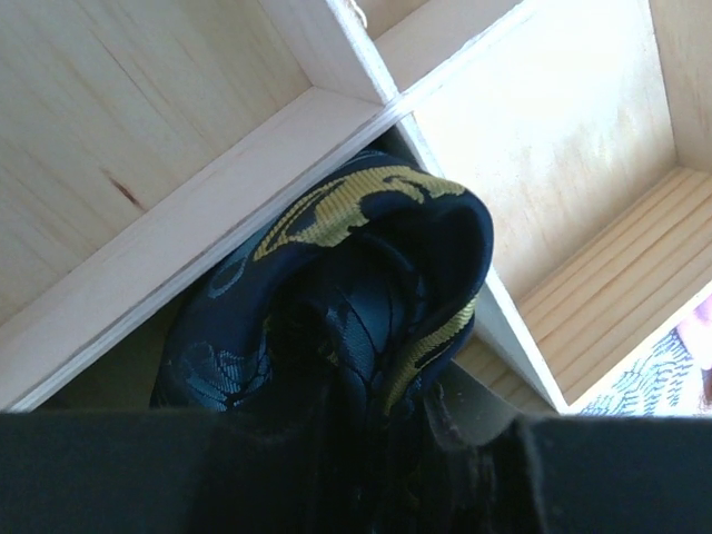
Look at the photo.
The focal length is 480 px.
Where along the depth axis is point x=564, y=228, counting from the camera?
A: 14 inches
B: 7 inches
B: 7 inches
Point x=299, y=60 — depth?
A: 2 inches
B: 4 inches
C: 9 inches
B: 4 inches
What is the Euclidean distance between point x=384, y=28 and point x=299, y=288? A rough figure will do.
3 inches.
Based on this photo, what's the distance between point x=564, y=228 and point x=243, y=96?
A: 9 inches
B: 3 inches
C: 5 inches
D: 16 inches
C: 5 inches
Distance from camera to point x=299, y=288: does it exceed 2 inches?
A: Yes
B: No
A: Yes
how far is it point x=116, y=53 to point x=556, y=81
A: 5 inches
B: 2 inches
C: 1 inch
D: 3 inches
A: 5 inches
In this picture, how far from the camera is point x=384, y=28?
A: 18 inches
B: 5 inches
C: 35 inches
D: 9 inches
B: 5 inches
